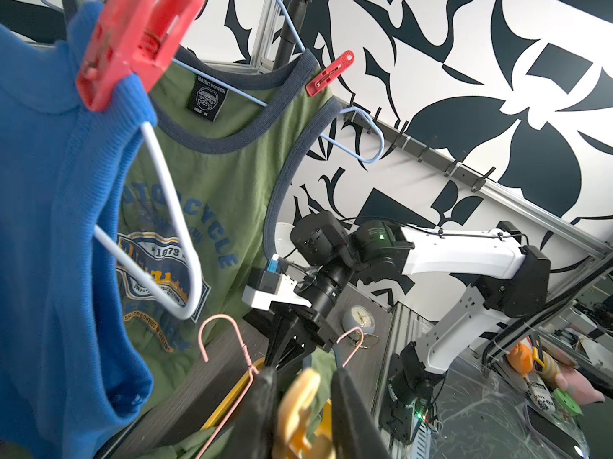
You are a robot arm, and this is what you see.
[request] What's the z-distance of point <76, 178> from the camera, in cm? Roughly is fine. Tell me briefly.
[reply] From where the picture was taken, point <76, 178> is about 11 cm away.
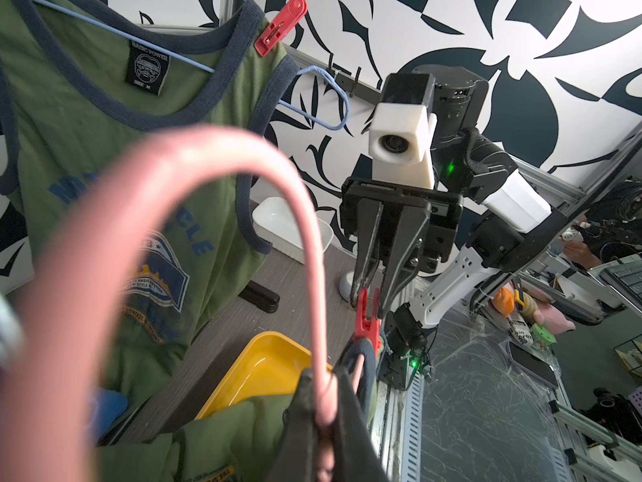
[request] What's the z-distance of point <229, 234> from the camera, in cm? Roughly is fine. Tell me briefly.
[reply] From where the picture was taken, point <229, 234> is about 36 cm away.
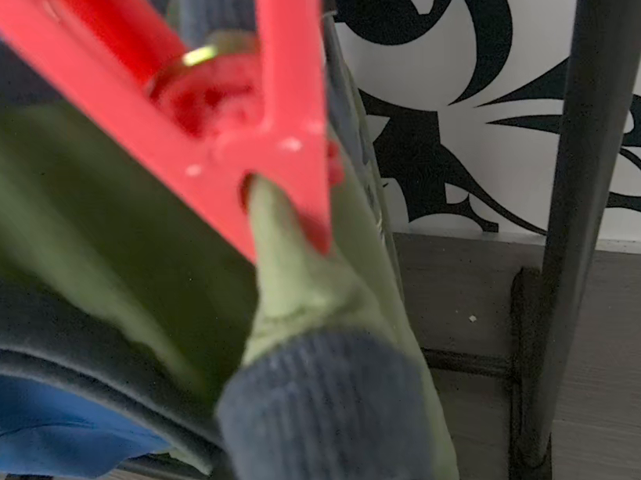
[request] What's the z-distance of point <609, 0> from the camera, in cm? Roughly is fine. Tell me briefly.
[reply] From where the picture was taken, point <609, 0> is about 15 cm away.
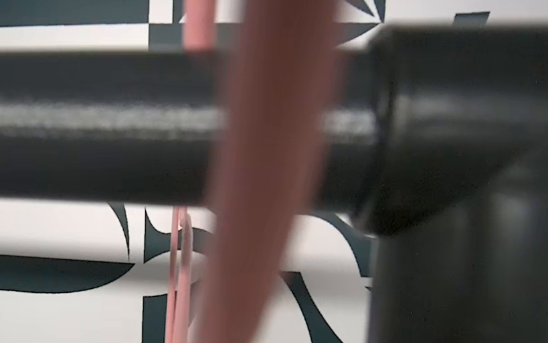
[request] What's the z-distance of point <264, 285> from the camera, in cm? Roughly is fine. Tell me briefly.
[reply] From where the picture was taken, point <264, 285> is about 7 cm away.
